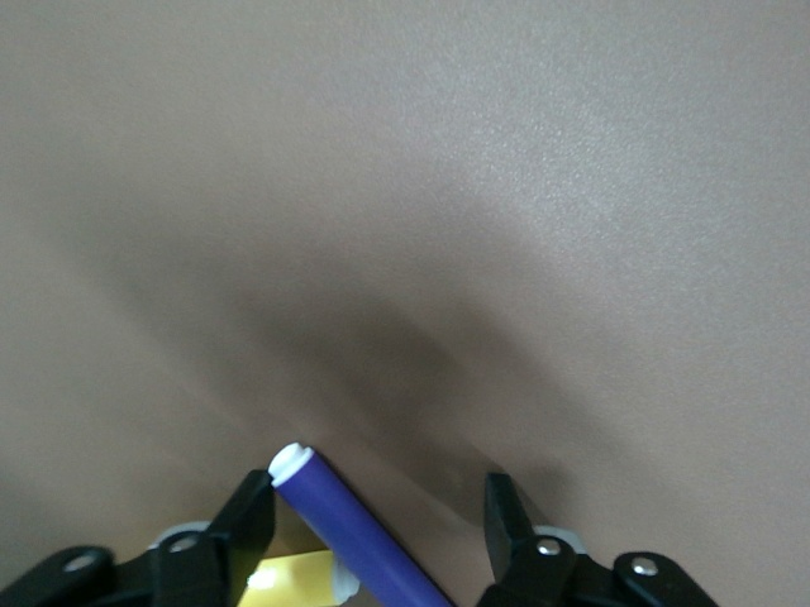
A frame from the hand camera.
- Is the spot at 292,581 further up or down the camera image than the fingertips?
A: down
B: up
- A
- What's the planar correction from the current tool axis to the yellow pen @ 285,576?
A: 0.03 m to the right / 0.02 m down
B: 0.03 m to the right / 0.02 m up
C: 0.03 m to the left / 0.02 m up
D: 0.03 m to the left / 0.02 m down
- D
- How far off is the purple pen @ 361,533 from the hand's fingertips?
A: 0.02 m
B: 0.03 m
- A
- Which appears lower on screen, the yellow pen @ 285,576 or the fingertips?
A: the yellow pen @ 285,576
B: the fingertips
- A
